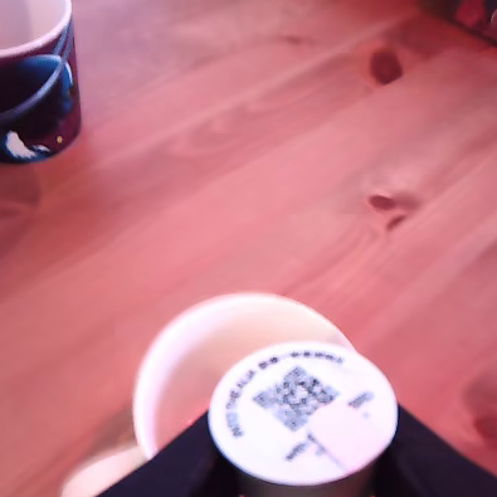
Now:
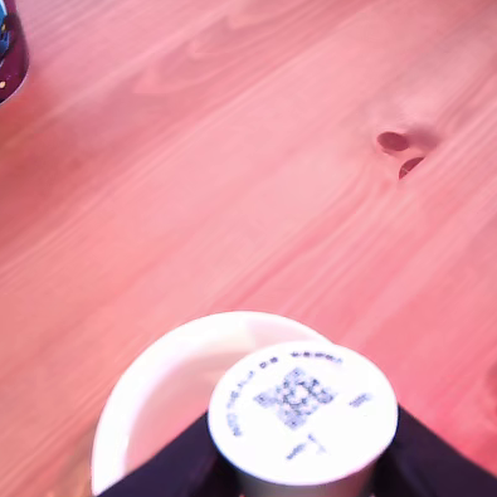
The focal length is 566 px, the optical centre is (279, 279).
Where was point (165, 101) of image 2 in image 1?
[192, 161]
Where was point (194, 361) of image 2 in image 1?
[217, 335]
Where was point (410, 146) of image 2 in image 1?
[395, 207]
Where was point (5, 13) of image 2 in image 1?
[71, 82]
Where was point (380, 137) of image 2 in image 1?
[370, 199]
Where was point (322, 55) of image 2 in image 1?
[323, 135]
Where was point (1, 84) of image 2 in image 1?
[59, 139]
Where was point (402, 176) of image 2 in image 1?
[388, 229]
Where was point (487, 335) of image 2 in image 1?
[463, 360]
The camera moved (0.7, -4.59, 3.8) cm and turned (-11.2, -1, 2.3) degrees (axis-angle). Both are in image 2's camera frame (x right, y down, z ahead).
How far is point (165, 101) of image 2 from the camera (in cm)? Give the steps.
In image 1: (192, 161)
Lens distortion: small
With the camera's turn undone = (192, 161) rotated by (11.2, 1, -2.3) degrees = (190, 43)
Disparity in y = 43 - 101 = -58 px
Pixels from centre = 43 - 279 = -236 px
Depth = (focal length * move down - pixels from centre * move ahead) / disparity = (566 * (-4.59) - (-236) * 3.8) / (-58) = (-2597.94 - (-896.8)) / (-58) = -1701.14 / (-58) = 29.3 cm
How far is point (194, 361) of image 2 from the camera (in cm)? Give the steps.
In image 1: (217, 335)
Lens distortion: small
With the camera's turn undone = (217, 335) rotated by (11.2, 1, -2.3) degrees = (227, 226)
Disparity in y = 226 - 361 = -135 px
Pixels from centre = 226 - 279 = -53 px
Depth = (focal length * move down - pixels from centre * move ahead) / disparity = (566 * (-4.59) - (-53) * 3.8) / (-135) = (-2597.94 - (-201.4)) / (-135) = -2396.54 / (-135) = 17.8 cm
